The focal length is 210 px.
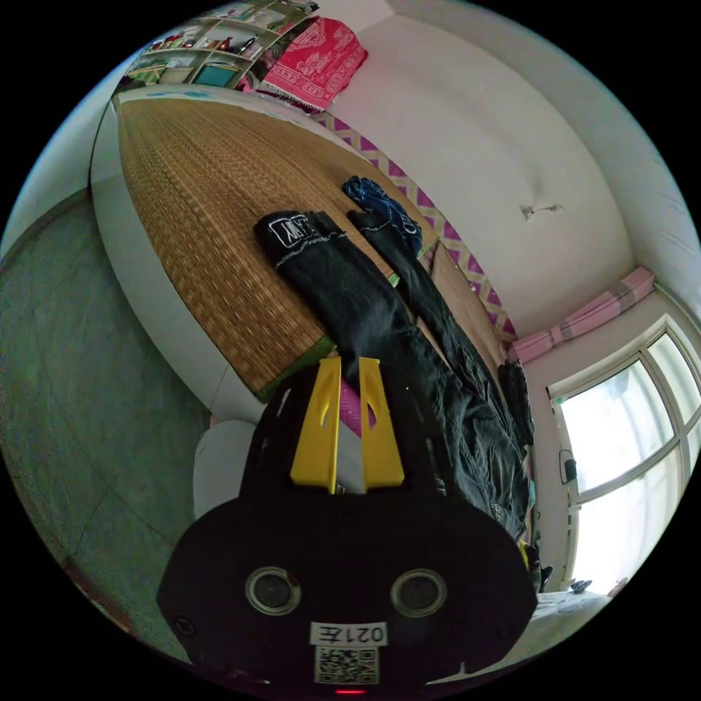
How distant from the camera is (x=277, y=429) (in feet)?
0.251

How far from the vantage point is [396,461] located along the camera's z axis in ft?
0.218

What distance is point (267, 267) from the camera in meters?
0.171

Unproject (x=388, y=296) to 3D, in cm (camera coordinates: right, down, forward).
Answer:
(5.1, -8.7, 29.0)

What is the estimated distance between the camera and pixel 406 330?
1.046ft

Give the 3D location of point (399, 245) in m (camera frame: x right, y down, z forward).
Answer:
(0.111, -0.268, 0.454)

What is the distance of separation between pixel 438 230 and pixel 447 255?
1.750ft

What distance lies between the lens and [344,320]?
0.665ft

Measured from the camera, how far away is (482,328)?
1.117 meters

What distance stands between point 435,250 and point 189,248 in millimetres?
1321

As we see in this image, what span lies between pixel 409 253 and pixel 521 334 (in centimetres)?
237.7

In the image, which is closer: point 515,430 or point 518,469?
point 518,469

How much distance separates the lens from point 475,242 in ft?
5.481

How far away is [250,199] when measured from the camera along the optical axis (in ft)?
0.627

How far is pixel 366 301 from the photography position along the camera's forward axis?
0.240m

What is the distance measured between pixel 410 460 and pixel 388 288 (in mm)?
271

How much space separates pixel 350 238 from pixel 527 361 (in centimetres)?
238.6

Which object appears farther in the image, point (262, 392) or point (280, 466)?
point (262, 392)

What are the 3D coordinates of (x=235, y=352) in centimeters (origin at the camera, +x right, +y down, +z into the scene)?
(-10.4, -0.4, 16.5)

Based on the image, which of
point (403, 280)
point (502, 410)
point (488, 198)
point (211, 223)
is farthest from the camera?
point (488, 198)

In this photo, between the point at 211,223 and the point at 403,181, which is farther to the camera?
the point at 403,181

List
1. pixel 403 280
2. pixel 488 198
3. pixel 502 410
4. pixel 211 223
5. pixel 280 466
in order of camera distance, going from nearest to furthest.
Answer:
pixel 280 466 < pixel 211 223 < pixel 403 280 < pixel 502 410 < pixel 488 198

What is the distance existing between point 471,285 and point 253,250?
2026 mm
